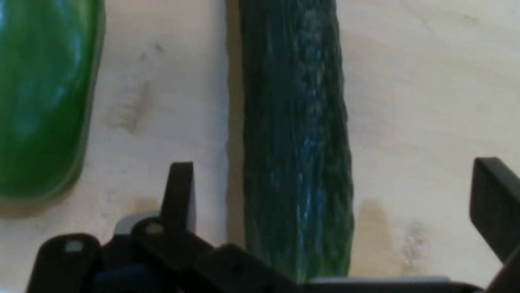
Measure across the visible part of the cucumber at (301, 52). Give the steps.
Physical span ≈ 3.7 cm
Opposite edges: (243, 54), (340, 51)
Span in the image = √((340 - 243)² + (54 - 51)²) = 97 px
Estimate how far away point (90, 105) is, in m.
0.226
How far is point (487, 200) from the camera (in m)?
0.161
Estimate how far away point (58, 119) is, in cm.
20.1
